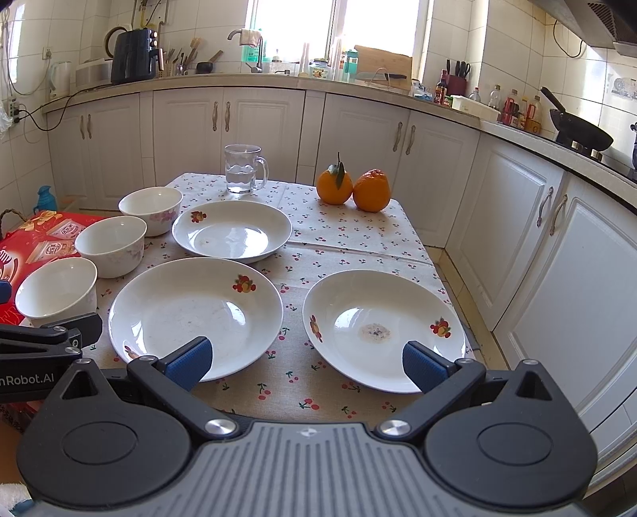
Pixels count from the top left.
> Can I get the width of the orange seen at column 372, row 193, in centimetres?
7.9 cm.
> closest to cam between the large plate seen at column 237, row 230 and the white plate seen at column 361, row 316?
The white plate.
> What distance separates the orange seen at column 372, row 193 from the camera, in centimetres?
59.0 cm.
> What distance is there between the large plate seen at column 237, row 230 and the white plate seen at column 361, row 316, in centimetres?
25.0 cm.
